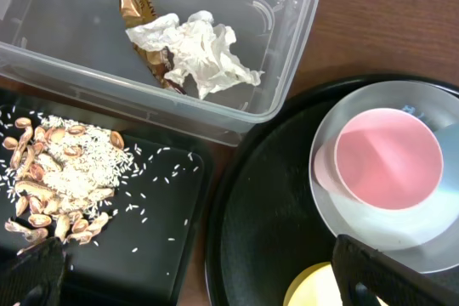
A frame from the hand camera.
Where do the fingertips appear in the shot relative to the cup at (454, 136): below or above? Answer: Below.
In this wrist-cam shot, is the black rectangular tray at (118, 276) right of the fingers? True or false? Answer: False.
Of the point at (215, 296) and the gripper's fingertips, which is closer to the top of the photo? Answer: The gripper's fingertips.
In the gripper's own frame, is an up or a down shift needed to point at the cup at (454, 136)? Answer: down
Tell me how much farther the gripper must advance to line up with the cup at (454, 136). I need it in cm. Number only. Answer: 19.1
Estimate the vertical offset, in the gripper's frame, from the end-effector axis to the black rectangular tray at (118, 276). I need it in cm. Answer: 16.4 down
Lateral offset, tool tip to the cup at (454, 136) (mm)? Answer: 261 right
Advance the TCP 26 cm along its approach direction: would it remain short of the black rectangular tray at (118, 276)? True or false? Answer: False.
